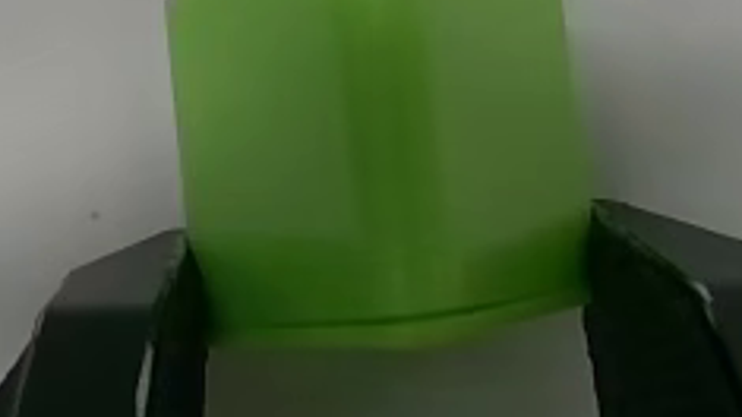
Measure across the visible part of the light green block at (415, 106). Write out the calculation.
Real size ~ 3.0 cm
Endpoints: (178, 136), (576, 86)
Size in pixels = sqrt((576 - 178)**2 + (136 - 86)**2) = 401 px
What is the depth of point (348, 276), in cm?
7.9
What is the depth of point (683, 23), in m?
0.103
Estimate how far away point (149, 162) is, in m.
0.104
